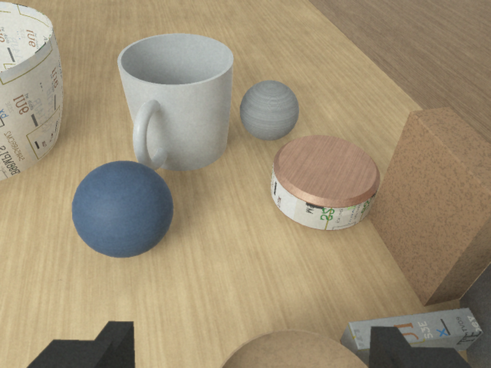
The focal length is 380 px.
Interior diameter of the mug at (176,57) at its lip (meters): 0.09 metres
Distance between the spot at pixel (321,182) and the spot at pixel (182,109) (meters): 0.12 metres
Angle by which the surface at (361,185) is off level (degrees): 0 deg
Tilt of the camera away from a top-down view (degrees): 46 deg
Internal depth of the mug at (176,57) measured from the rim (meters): 0.08 metres
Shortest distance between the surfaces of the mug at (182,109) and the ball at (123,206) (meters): 0.01 metres
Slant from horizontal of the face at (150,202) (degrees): 50 deg
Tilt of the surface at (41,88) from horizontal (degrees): 83 deg
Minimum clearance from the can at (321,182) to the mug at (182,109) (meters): 0.05 metres
